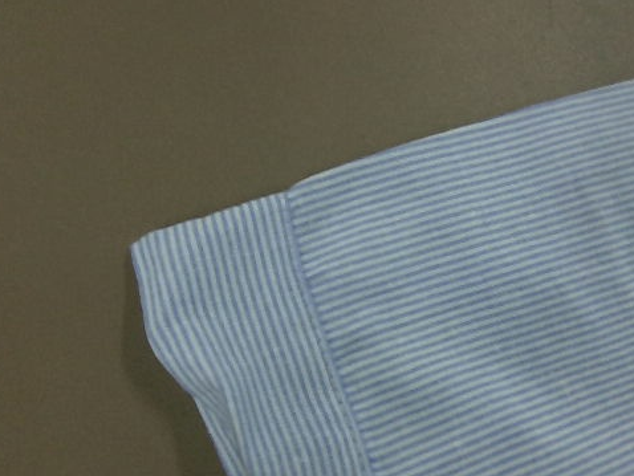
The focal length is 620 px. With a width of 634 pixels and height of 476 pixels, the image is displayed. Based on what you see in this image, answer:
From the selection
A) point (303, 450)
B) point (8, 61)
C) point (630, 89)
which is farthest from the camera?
point (630, 89)

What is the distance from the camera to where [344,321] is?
0.546ft

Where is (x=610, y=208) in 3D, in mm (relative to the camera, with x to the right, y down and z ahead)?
(90, -9, 187)

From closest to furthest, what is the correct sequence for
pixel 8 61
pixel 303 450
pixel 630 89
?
pixel 303 450
pixel 8 61
pixel 630 89

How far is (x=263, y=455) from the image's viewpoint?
0.15 meters

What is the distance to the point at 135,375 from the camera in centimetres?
16.4

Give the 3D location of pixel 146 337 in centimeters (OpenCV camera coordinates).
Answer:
(-4.5, 2.7, 16.6)

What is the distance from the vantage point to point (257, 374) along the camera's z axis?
0.16m

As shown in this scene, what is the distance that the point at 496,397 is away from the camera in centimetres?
16.9

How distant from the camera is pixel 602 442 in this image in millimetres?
171

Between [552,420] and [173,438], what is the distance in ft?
0.34

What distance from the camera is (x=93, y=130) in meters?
0.17

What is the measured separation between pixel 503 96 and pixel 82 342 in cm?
14.2

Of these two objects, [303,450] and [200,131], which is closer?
[303,450]

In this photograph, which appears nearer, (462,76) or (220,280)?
(220,280)

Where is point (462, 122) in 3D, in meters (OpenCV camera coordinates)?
(0.044, -0.035, 0.189)

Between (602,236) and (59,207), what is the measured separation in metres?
0.16

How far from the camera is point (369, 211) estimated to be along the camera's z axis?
0.18 metres

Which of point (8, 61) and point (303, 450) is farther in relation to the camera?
point (8, 61)

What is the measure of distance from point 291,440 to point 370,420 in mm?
22

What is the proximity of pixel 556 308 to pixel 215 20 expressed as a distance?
0.13 meters

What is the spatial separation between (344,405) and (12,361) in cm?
8.6

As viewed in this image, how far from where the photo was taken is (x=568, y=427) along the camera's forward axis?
170 millimetres
